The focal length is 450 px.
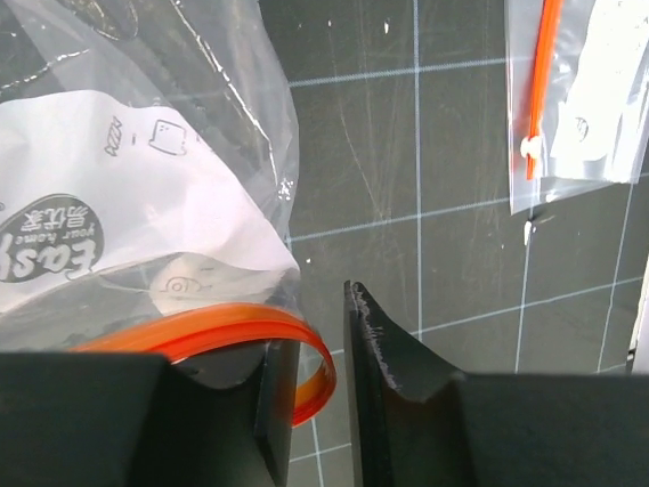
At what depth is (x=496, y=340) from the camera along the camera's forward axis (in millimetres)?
422

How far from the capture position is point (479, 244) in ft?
1.233

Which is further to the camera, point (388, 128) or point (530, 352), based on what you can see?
point (530, 352)

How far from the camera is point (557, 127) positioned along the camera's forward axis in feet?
1.140

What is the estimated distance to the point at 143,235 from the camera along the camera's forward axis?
292 mm

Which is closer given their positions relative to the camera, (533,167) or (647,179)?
(533,167)

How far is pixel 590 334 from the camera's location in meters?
0.453

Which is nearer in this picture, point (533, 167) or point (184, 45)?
point (184, 45)

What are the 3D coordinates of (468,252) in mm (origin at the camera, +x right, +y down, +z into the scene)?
(122, 8, 376)

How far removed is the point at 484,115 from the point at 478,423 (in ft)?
1.106

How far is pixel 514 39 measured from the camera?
31.6 cm

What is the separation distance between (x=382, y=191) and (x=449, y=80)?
0.092 metres

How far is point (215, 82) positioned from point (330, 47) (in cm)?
7.8

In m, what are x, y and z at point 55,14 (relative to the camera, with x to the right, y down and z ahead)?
(-0.147, -0.125, 0.241)

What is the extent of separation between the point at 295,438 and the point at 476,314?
198 millimetres

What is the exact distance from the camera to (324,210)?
1.082 ft

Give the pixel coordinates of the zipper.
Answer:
(225, 324)

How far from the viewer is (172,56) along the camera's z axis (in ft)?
0.866
